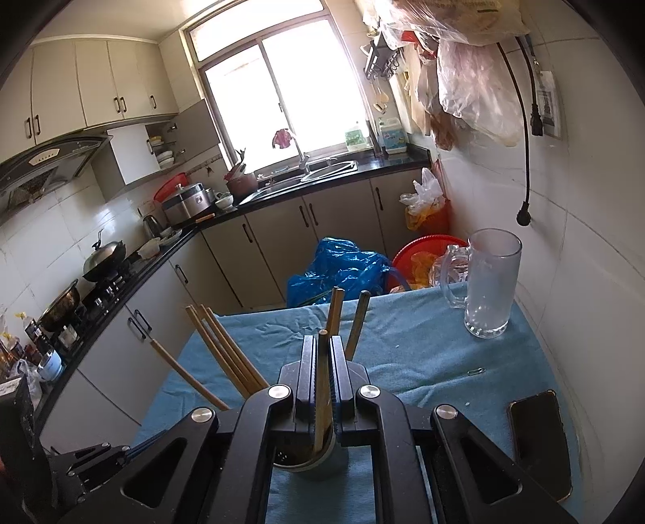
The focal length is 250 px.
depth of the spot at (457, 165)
Looking through the camera, the spot at (457, 165) is about 74.4 cm away.
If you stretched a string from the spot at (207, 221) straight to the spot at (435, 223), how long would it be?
The distance separating the spot at (207, 221) and the spot at (435, 223) is roughly 130.5 cm.
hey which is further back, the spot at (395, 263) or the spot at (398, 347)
Comparing the spot at (395, 263) with the spot at (398, 347), the object at greater depth is the spot at (395, 263).
